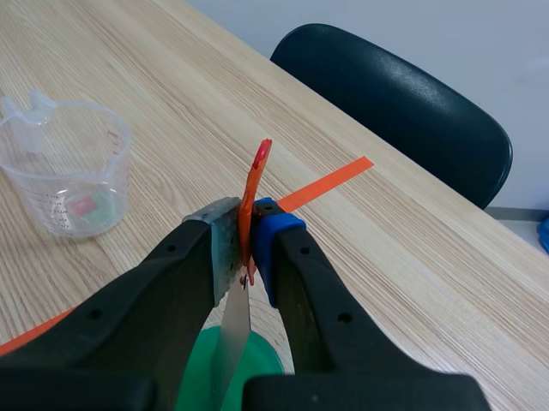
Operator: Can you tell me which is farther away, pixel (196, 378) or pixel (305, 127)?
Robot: pixel (305, 127)
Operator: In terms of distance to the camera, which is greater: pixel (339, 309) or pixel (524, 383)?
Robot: pixel (524, 383)
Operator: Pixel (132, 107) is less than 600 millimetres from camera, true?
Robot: yes
